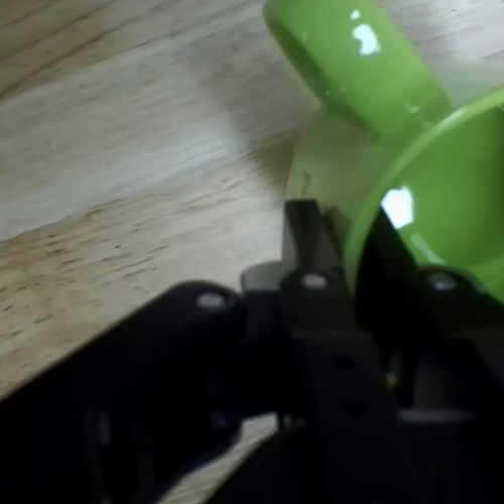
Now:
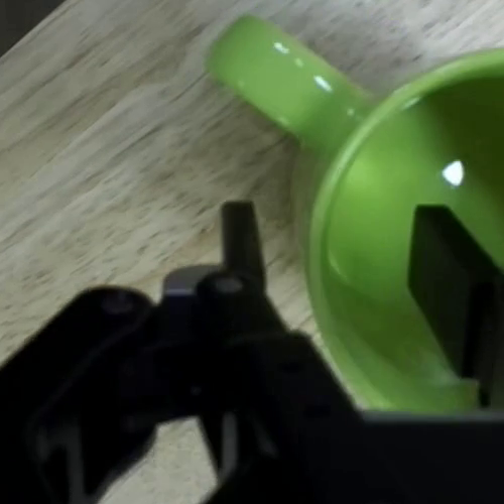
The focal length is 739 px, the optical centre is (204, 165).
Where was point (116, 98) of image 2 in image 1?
out of view
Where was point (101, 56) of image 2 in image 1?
out of view
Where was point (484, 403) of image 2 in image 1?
on the gripper
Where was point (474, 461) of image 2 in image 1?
on the gripper
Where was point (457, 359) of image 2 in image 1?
on the gripper
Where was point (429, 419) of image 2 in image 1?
on the gripper
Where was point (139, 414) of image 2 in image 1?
on the gripper
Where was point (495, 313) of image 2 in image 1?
on the gripper
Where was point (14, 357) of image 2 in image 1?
on the gripper
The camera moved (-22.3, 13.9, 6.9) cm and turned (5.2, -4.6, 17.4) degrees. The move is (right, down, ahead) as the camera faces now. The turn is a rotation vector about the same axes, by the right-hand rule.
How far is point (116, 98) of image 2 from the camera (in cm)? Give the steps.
Same point in image 1: out of view, so can't triangulate
Depth by eye ≈ 24.7 cm
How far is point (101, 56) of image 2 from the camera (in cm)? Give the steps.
Same point in image 1: out of view, so can't triangulate
Depth by eye ≈ 24.6 cm
